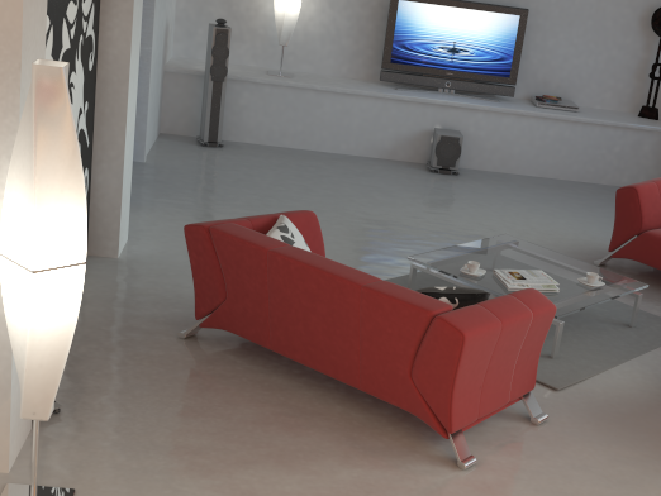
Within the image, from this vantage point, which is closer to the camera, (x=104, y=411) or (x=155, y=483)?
(x=155, y=483)

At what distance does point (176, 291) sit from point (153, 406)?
158cm

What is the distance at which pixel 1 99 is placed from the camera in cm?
425

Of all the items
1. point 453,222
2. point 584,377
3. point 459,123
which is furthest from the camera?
point 459,123

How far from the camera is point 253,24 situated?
11189 mm

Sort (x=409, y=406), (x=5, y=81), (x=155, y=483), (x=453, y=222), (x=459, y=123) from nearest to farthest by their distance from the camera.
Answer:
(x=5, y=81) → (x=155, y=483) → (x=409, y=406) → (x=453, y=222) → (x=459, y=123)

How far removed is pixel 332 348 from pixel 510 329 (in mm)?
890

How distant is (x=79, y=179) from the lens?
4089 millimetres

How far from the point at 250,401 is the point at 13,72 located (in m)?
2.14

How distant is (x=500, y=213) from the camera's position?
9618mm

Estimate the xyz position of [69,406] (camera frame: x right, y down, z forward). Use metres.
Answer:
(-1.24, 0.75, 5.37)

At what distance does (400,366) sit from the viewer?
5.28m

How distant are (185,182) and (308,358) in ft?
12.9

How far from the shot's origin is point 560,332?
6570mm

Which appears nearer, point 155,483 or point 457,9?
point 155,483

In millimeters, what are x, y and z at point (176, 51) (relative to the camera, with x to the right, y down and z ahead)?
(-1523, -1955, 11262)

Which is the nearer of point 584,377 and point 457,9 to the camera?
point 584,377

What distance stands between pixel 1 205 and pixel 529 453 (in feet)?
8.98

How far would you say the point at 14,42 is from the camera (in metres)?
4.19

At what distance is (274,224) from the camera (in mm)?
6261

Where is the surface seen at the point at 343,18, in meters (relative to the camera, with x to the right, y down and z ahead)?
(0.14, -2.28, 11.18)

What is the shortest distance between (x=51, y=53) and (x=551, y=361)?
3.27 meters

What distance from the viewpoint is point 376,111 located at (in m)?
10.9
